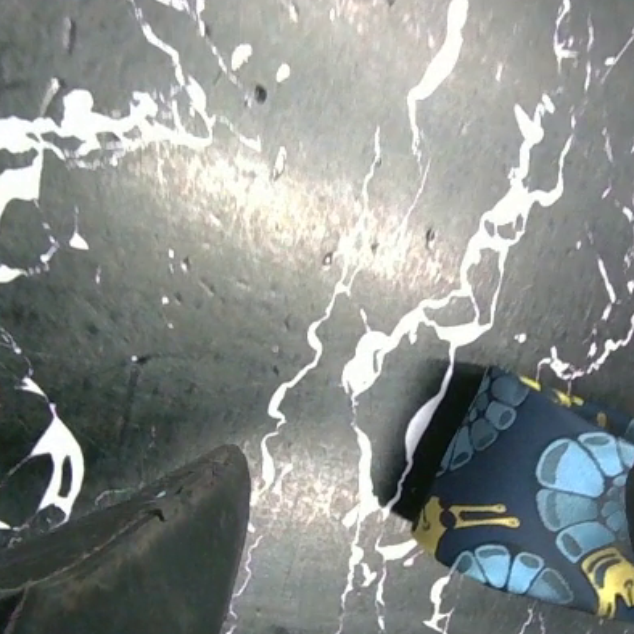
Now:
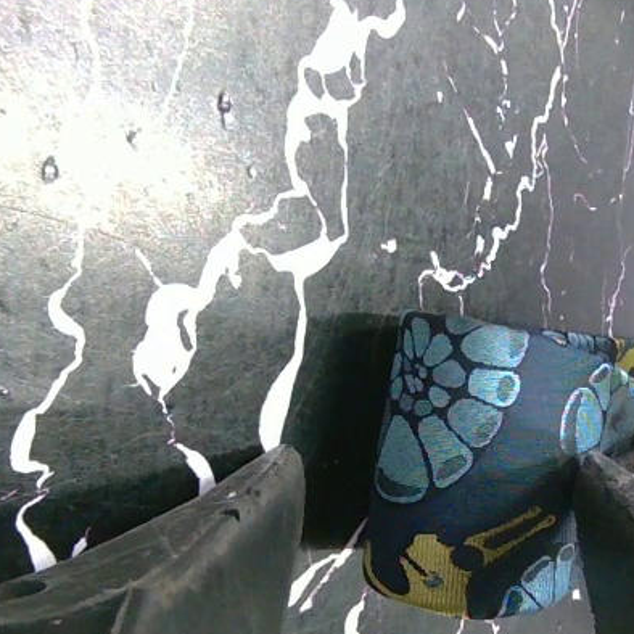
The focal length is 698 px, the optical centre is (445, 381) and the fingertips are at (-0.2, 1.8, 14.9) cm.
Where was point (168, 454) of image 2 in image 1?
[348, 430]
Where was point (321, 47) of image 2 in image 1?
[498, 208]
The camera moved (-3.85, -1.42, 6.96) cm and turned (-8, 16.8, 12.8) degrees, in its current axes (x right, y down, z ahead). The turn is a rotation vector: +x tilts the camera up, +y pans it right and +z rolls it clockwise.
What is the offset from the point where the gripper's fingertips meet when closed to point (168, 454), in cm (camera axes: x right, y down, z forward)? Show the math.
In image 1: (348, 430)
Lens distortion: small
Without the rotation = (348, 430) rotated by (8, -16.8, -12.8) degrees = (129, 379)
Disparity in y = 379 - 454 = -75 px
Pixels from centre = 379 - 381 = -2 px
Depth = (focal length · move down - pixels from centre · move ahead) / disparity = (698 · (-1.42) - (-2) · 6.96) / (-75) = (-991.16 - (-13.92)) / (-75) = -977.24 / (-75) = 13.0 cm
Right of the camera = (x - centre x) · depth / focal length = (168 - 445) · 13.0 / 698 = -5.2 cm
Down from the camera = (y - centre y) · depth / focal length = (454 - 381) · 13.0 / 698 = 1.4 cm
From the fingertips = (right, down, depth) - fingertips = (-5.2, 1.4, 13.0) - (-0.2, 1.8, 14.9) = (-5.0, -0.4, -1.9) cm
Between the fingers? maybe
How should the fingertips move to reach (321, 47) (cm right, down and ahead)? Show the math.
In image 1: (498, 208)
Lens distortion: small
Without the rotation = (498, 208) rotated by (8, -16.8, -12.8) degrees = (235, 109)
Disparity in x = 235 - 321 = -86 px
Pixels from centre = 235 - 445 = -210 px
Depth = (focal length · move right - pixels from centre · move ahead) / disparity = (698 · (-3.85) - (-210) · 6.96) / (-86) = (-2687.3 - (-1461.6)) / (-86) = -1225.7 / (-86) = 14.3 cm
Right of the camera = (x - centre x) · depth / focal length = (321 - 445) · 14.3 / 698 = -2.5 cm
Down from the camera = (y - centre y) · depth / focal length = (47 - 381) · 14.3 / 698 = -6.8 cm
From the fingertips = (right, down, depth) - fingertips = (-2.5, -6.8, 14.3) - (-0.2, 1.8, 14.9) = (-2.3, -8.6, -0.6) cm
Between the fingers? no
